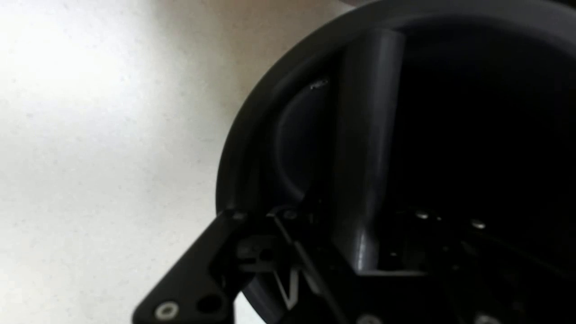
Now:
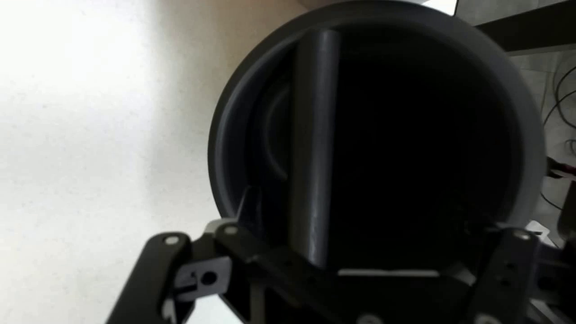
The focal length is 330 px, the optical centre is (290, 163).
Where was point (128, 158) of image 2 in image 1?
[127, 171]
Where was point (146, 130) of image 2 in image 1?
[146, 139]
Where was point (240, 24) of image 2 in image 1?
[248, 12]
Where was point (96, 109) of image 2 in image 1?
[88, 116]
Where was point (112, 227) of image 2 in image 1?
[114, 245]
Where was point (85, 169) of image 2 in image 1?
[80, 184]
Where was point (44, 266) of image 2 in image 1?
[43, 288]
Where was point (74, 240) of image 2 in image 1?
[74, 261]
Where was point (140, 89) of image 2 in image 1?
[136, 92]
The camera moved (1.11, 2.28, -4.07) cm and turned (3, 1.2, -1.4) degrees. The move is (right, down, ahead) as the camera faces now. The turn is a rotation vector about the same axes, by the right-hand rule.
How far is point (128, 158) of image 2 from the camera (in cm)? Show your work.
Match in image 1: (127, 171)
Lens distortion: small
Corrected for the turn = (127, 171) rotated by (-3, -1.2, 1.4) degrees = (118, 184)
Parallax in y = 184 - 158 = 26 px
Pixels from centre = 184 - 163 = 21 px
Depth = (focal length * move down - pixels from centre * move ahead) / parallax = (330 * 2.28 - 21 * (-4.07)) / 26 = (752.4 - (-85.47)) / 26 = 837.87 / 26 = 32.2 cm
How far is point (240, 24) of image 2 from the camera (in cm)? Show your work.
Match in image 1: (248, 12)
Lens distortion: small
Corrected for the turn = (248, 12) rotated by (-3, -1.2, 1.4) degrees = (245, 31)
Parallax in y = 31 - 24 = 7 px, too small to triangulate
Estimated depth ≈ 30.0 cm
